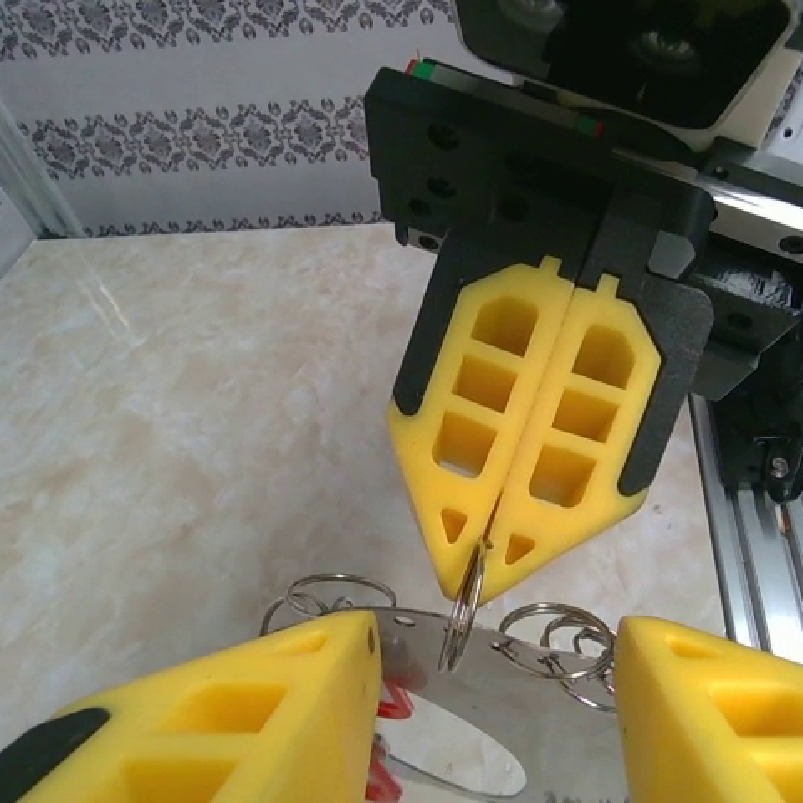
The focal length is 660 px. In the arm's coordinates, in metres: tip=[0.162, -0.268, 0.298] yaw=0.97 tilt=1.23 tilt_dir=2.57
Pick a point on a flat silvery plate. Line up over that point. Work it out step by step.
Flat silvery plate: at (462, 762)
Going straight down, the gripper lands: below the image
Gap right in the image ≈ -0.046 m
Gap up in the image ≈ 0.067 m
Image right, in the arm's axes = (cos(yaw), sin(yaw)) = (cos(0.97), sin(0.97)) = (0.565, 0.825)
Image up, in the arm's axes = (-sin(yaw), cos(yaw)) = (-0.825, 0.565)
Move = gap right × image right + gap up × image up = -0.046 × (0.565, 0.825) + 0.067 × (-0.825, 0.565) = (-0.081, 0.000) m
New position = tip + move = (0.162, -0.268) + (-0.081, 0.000) = (0.081, -0.268) m
Distance to move = √((-0.081)² + 0.000²) = 0.081 m
Lined up already (within 0.02 m)? 0.081 ≥ 0.02, so no
